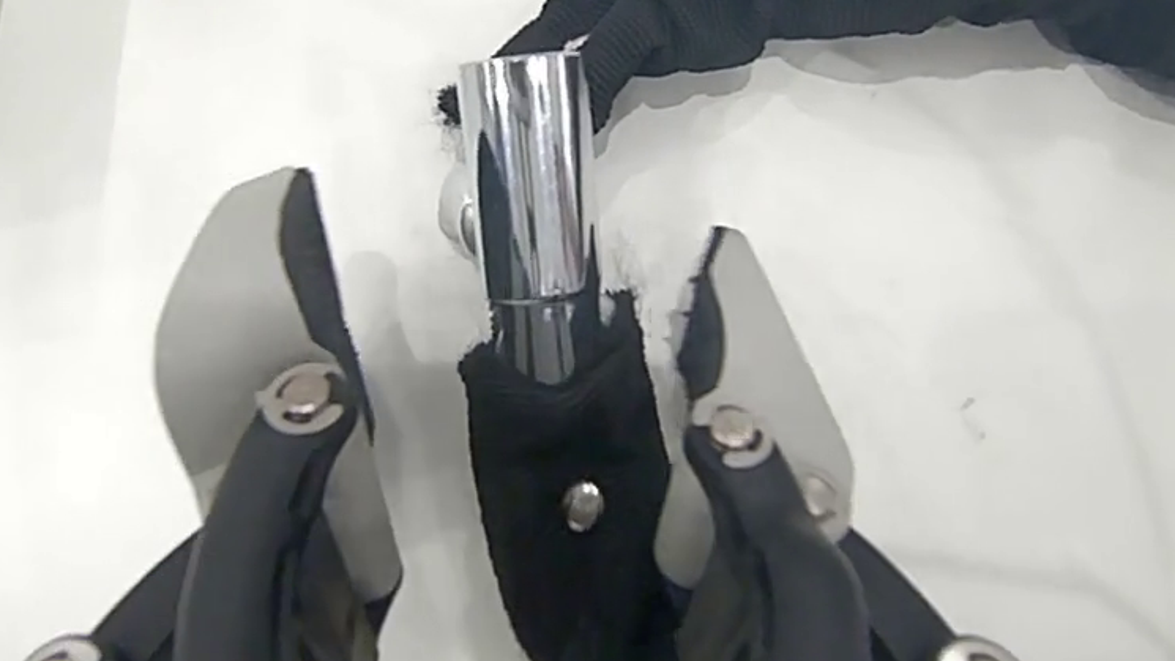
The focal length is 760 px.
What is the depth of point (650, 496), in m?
0.105
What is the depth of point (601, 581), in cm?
10.3
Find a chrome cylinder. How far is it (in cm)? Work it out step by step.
Pixel: (524, 175)
Edge pixels: (518, 55), (550, 383)
Size in the image = √((550 − 518)² + (383 − 55)²) = 330 px
Real size ≈ 4.8 cm
Distance = focal length × real size ÷ size in the image = 760 × 4.8 ÷ 330 = 11.1 cm
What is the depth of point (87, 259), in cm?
15.1
